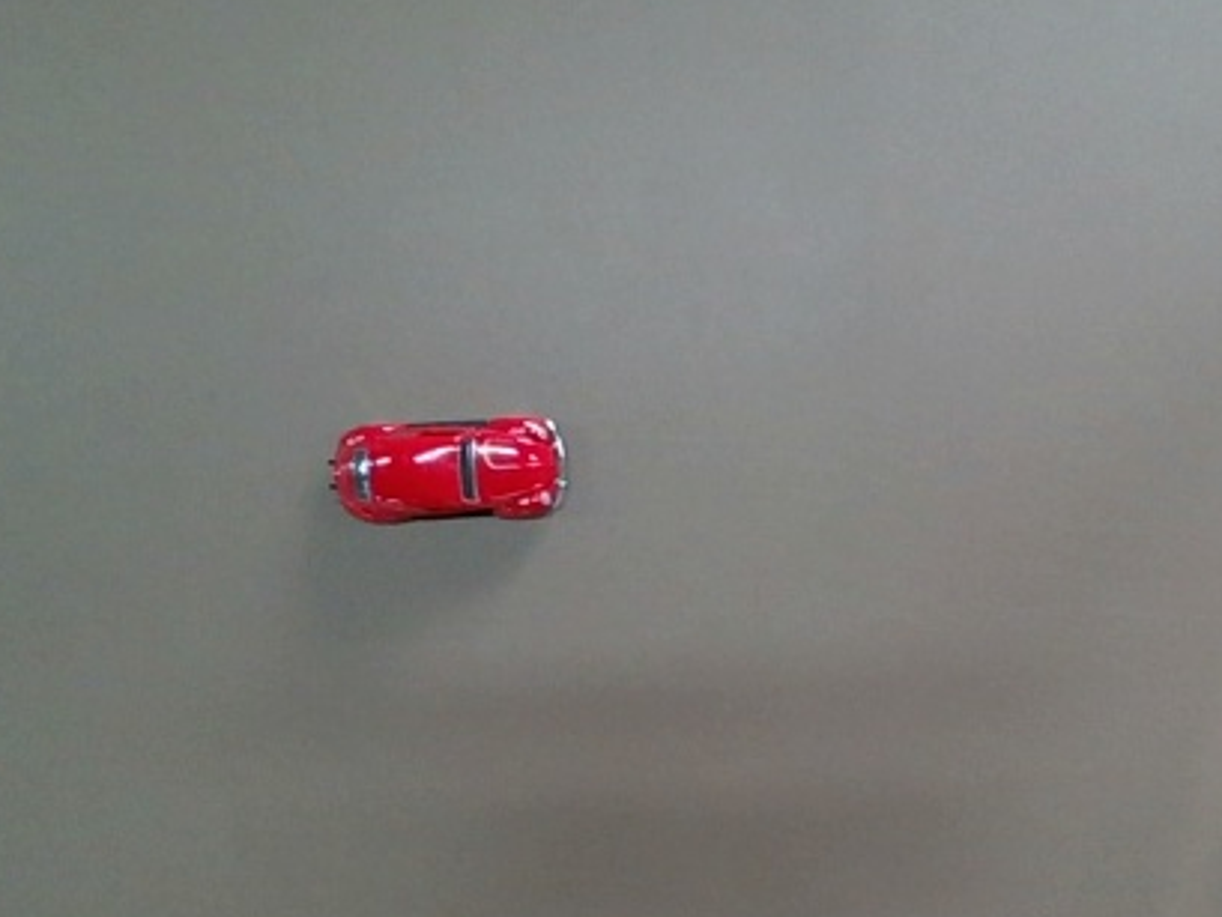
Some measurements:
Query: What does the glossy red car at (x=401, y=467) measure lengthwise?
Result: 0.107 meters
